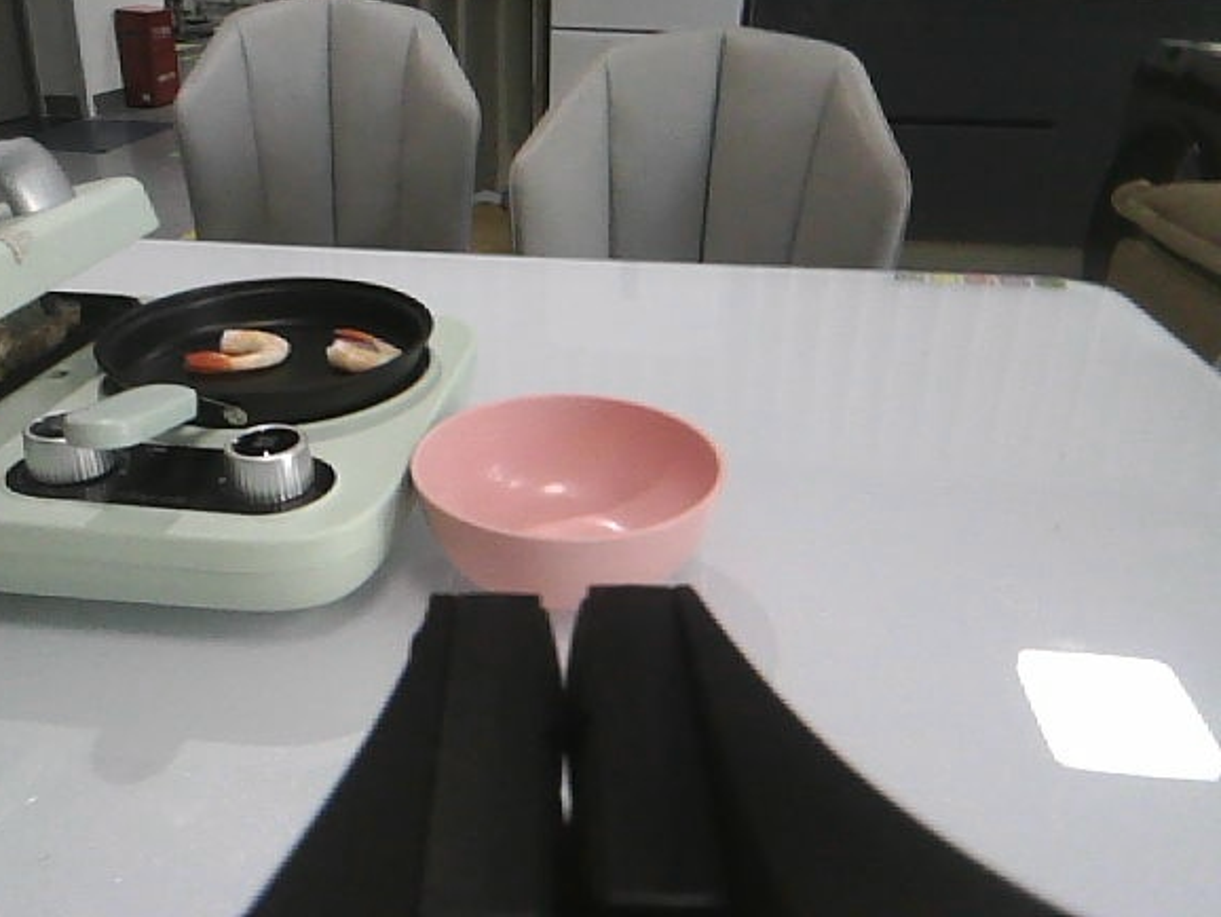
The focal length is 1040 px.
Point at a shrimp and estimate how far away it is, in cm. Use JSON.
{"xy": [246, 347], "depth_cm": 54.4}
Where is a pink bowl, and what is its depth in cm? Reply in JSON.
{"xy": [556, 495], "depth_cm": 48.7}
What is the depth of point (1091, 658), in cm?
41.5
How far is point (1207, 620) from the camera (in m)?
0.437
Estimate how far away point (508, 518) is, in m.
0.463
